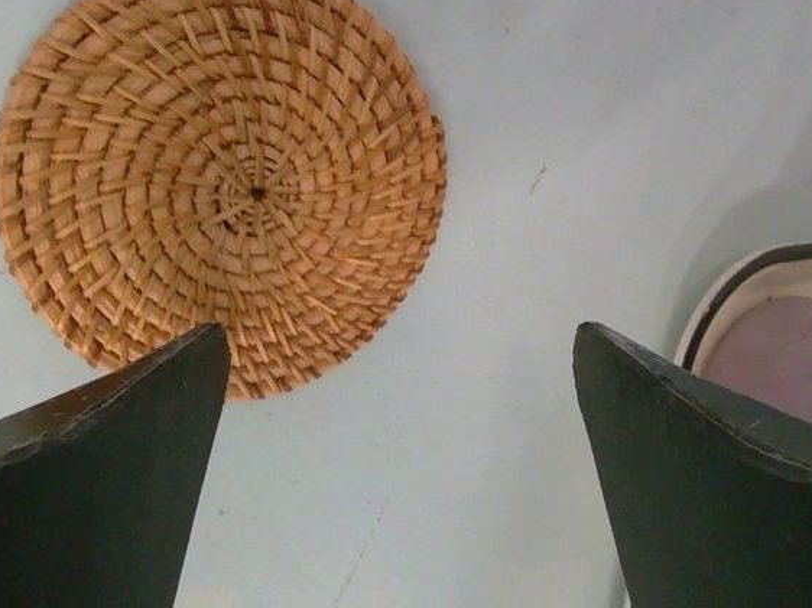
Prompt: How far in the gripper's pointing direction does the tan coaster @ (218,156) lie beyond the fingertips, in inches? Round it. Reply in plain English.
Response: About 1 inch, forward only.

